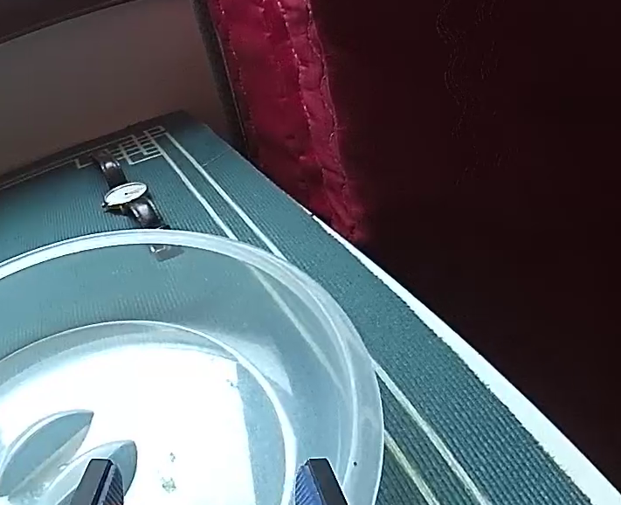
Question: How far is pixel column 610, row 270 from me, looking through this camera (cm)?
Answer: Roughly 41.0 centimeters

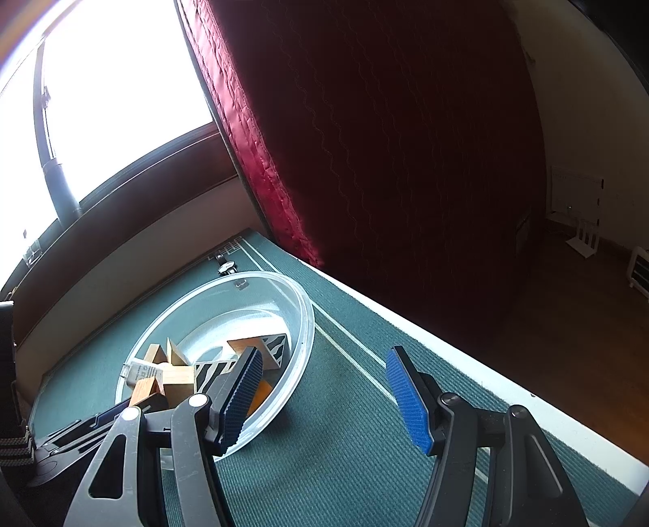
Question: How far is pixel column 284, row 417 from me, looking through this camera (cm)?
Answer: Roughly 15.9 centimeters

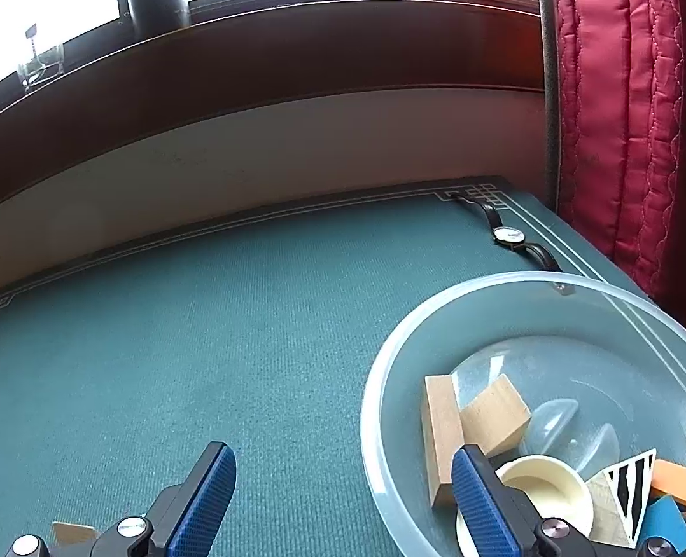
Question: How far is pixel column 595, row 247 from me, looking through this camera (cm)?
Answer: Roughly 35.1 centimeters

